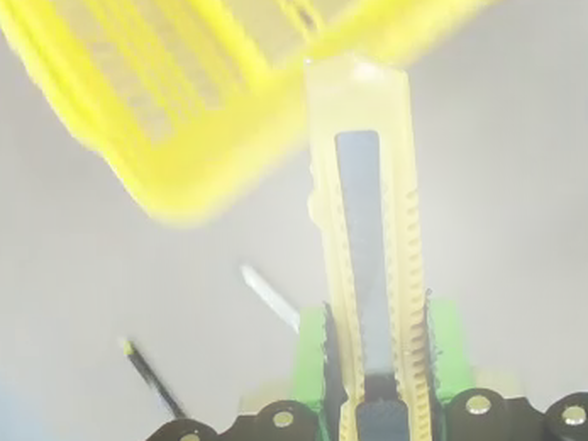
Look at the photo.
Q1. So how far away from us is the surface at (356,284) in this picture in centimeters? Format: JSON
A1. {"estimate_cm": 13.4}

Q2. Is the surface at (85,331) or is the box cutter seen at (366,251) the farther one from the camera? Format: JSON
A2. {"estimate": "surface at (85,331)"}

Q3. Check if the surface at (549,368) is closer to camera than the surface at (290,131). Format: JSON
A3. {"estimate": false}

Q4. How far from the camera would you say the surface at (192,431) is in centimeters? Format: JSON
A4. {"estimate_cm": 11.0}

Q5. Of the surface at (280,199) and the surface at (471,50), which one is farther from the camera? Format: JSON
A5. {"estimate": "surface at (280,199)"}

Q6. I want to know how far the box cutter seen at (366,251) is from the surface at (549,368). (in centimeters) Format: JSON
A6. {"estimate_cm": 43.4}

